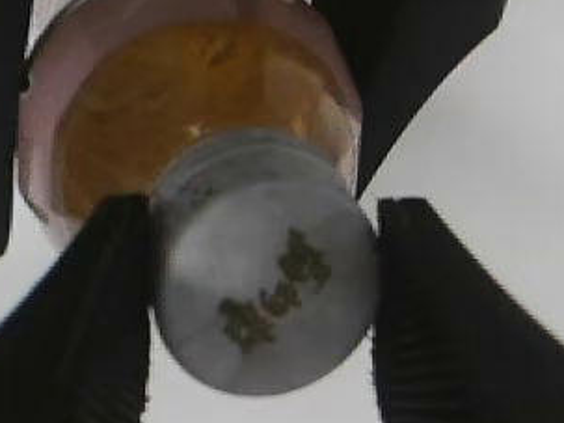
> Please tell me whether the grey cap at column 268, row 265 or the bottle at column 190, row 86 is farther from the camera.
The bottle, I'd say.
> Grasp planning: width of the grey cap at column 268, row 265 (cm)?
I'd put it at 2.6 centimetres.
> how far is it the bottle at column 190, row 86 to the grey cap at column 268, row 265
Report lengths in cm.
~3.7 centimetres
